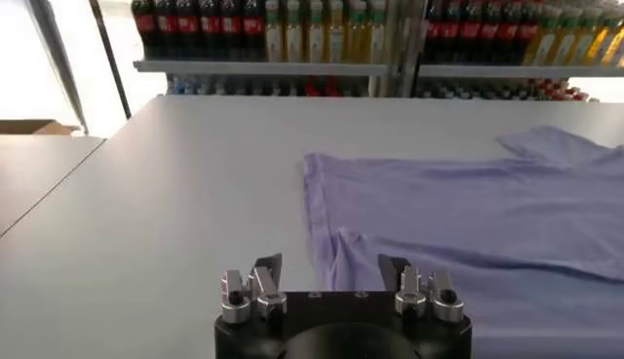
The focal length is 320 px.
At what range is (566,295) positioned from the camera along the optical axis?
29.3 cm

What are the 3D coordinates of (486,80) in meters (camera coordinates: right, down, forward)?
(0.767, -0.460, 1.409)

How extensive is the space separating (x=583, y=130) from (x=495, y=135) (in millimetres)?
186

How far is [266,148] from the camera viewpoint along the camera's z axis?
494mm

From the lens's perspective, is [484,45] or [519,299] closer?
[519,299]

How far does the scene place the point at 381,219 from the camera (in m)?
0.366

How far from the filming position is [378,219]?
0.368 metres

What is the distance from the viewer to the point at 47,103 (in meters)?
1.776

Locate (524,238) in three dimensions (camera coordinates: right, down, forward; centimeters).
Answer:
(23.2, 5.8, 34.9)

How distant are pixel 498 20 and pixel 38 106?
2.281m

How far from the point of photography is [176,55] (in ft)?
3.611

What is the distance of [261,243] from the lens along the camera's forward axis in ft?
1.100

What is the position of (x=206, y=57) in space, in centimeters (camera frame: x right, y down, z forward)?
(-36.6, -44.0, 110.6)

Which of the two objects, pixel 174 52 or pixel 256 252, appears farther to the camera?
pixel 174 52

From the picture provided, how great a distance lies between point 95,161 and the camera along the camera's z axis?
0.448m

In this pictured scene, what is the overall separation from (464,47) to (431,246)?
1.072 m

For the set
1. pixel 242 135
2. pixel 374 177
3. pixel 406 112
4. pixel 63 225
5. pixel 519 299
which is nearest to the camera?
pixel 519 299

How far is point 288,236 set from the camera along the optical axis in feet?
1.131

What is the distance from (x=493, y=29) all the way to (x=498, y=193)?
96.2 cm

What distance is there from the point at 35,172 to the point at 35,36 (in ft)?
5.496

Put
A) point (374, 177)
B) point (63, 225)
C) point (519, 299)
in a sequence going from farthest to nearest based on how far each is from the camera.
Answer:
point (374, 177), point (63, 225), point (519, 299)

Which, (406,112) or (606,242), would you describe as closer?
(606,242)

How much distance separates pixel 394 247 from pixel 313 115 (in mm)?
337
